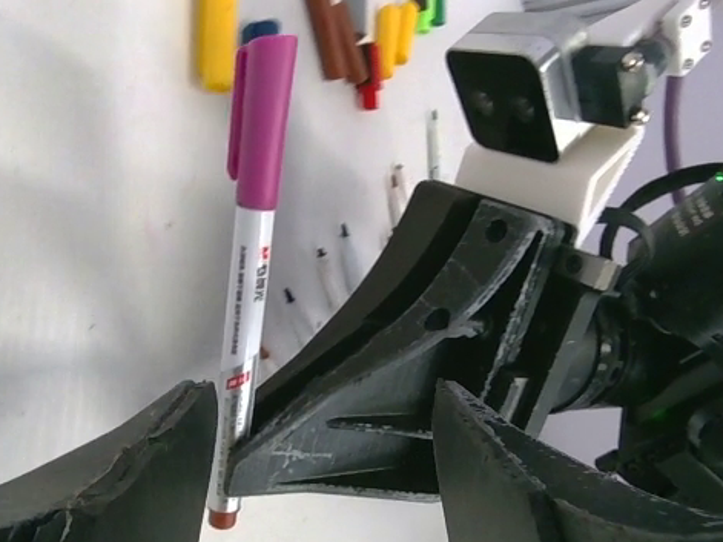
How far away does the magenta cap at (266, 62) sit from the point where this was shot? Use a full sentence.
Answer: The camera is separated from the magenta cap at (266, 62) by 13.3 cm.
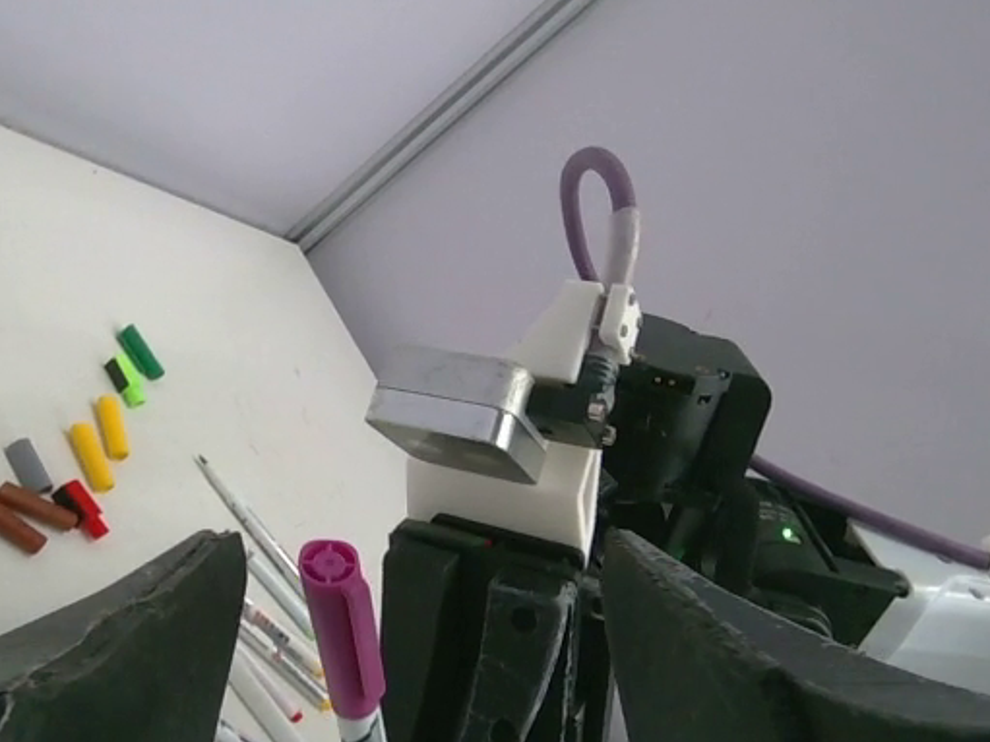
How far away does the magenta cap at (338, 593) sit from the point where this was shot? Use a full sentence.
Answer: The camera is separated from the magenta cap at (338, 593) by 13.7 cm.
